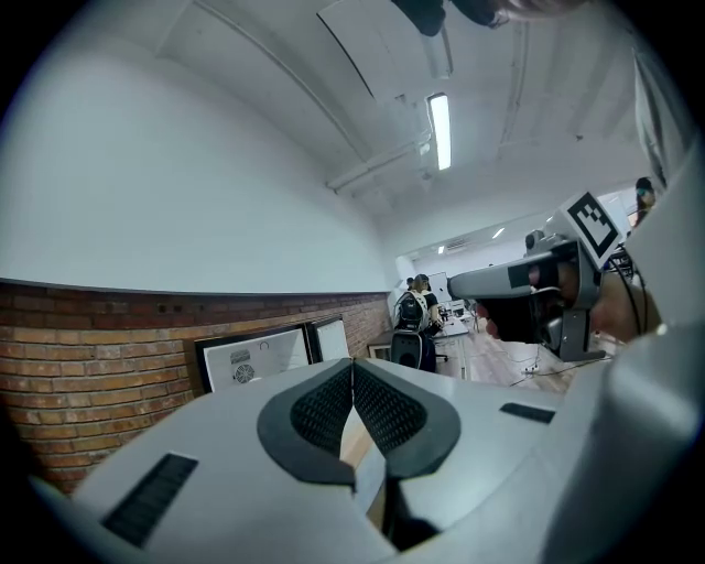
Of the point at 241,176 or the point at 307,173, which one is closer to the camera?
the point at 241,176

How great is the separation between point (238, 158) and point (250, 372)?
1.27 meters

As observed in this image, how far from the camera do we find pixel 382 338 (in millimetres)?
2271

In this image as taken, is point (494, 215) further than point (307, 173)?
Yes

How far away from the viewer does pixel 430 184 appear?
2.71 m

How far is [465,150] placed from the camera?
195.2 centimetres

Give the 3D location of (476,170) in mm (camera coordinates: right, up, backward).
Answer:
(2315, 2059, -2363)

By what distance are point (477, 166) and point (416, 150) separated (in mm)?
1898

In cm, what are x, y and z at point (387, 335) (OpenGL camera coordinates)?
(52.1, -85.0, -243.3)

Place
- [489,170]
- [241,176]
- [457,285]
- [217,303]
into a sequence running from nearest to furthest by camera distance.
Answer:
1. [457,285]
2. [217,303]
3. [241,176]
4. [489,170]

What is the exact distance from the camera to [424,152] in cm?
160.1

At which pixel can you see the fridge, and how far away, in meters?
[252,358], 0.615 meters

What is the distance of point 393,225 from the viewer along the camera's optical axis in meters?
3.24

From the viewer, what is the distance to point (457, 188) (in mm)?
2590

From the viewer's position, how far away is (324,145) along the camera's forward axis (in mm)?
1681

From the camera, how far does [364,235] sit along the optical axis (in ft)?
8.58

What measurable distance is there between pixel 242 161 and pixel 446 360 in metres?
3.66

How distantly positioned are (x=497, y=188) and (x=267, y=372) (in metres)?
3.96
